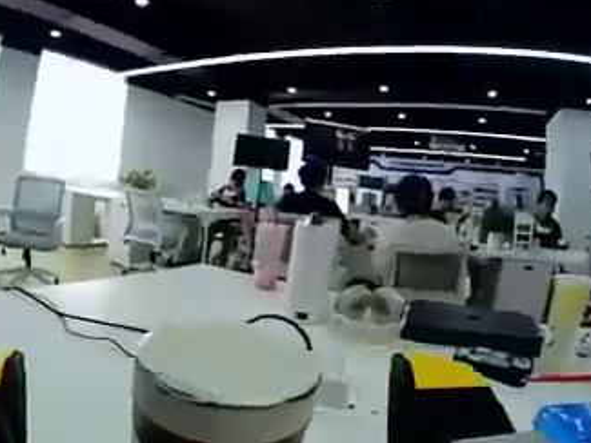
Estimate how far from the lens the point at <502, 187> is. [m] Digits only.
5.22
Estimate the camera's range to the point at <319, 133>. [m] Digits only.
3.01
Pick the farther one: the point at <253, 409> or the point at <257, 29>.
point at <257, 29>
Quick sanity check: the point at <326, 231> more than 0.5m out from the camera?
yes
